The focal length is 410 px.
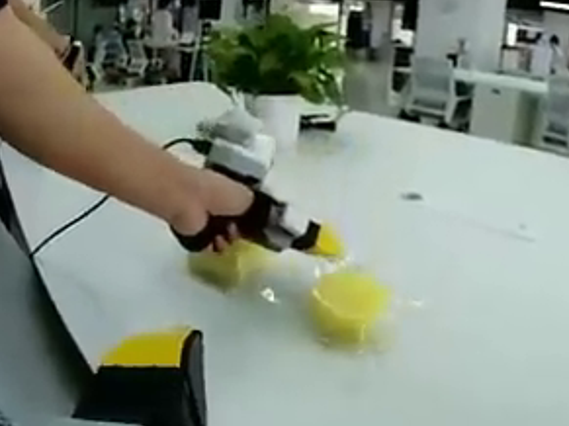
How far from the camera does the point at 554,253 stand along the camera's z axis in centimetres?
51.3

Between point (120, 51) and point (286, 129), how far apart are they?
5420 millimetres

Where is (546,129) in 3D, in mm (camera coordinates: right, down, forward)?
(2065, -635, 2762)

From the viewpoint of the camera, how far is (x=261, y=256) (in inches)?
20.54

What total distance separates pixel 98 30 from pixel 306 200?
5851 millimetres

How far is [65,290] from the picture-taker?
18.28 inches

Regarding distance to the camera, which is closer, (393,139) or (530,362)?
(530,362)

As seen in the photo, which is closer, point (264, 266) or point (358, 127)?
point (264, 266)

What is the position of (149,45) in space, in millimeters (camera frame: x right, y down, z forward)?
(-2072, -2268, 5436)

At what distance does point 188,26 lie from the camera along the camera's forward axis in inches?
220.94

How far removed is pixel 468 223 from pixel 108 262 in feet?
1.81

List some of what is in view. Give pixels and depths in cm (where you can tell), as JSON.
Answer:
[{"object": "potted plant", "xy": [276, 59], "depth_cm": 90.4}, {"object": "cable", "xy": [96, 204]}]

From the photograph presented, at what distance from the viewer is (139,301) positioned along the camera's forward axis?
458 millimetres

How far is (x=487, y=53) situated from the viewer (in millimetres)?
4933

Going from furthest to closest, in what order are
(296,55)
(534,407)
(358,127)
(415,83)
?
(415,83) → (358,127) → (296,55) → (534,407)

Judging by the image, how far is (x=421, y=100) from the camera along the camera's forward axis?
3586 millimetres

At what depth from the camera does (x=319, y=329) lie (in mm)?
416

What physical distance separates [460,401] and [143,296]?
0.35 meters
